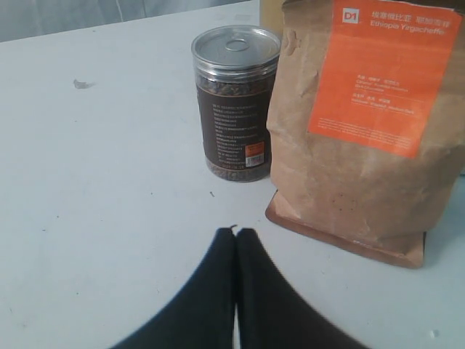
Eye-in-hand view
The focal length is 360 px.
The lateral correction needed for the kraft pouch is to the right.
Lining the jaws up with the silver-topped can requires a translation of 2 mm to the right and 17 mm up.
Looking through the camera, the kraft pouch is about 216 mm away.
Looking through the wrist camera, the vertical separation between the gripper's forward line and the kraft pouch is 15 mm up.
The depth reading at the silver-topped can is 271 mm.
